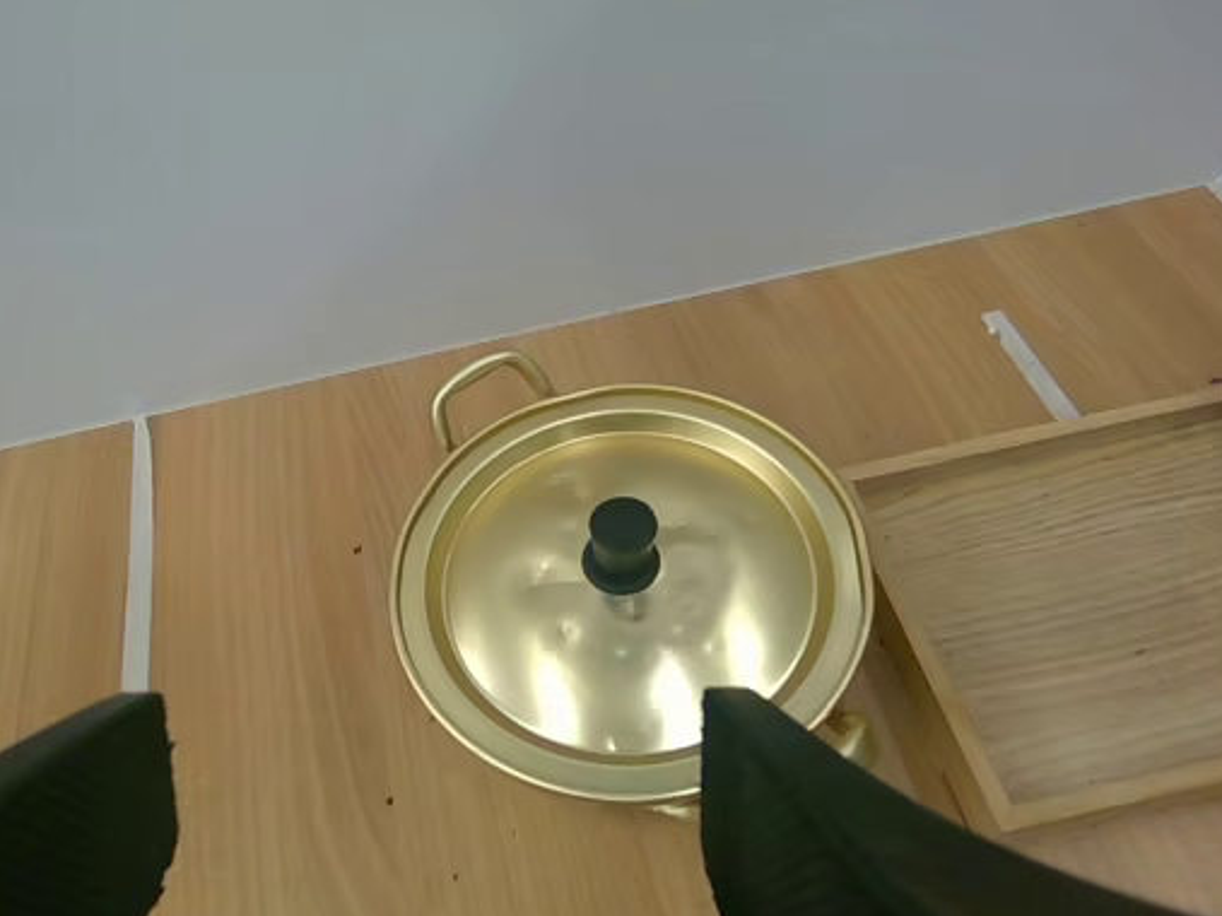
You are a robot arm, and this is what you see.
Any idea how wide the pot is in inches? Just the number.
6.7
distance camera the pot
(Unit: inches) Just the number.
12.9
